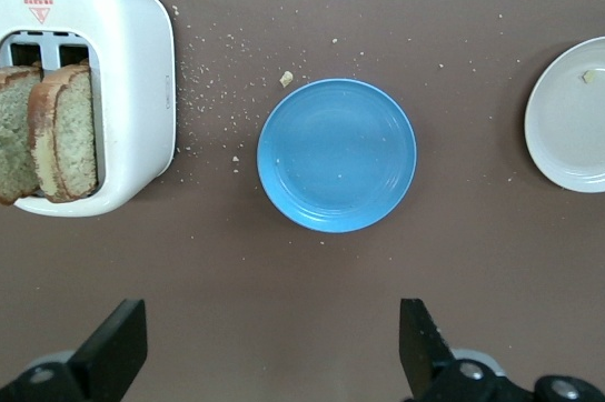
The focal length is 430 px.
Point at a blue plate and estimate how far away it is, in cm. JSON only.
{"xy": [336, 141], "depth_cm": 55.1}
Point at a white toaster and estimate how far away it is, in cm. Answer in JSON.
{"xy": [51, 18], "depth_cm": 36.1}
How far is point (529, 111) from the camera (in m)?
0.534
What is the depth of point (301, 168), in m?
0.559
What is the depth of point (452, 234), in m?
0.590
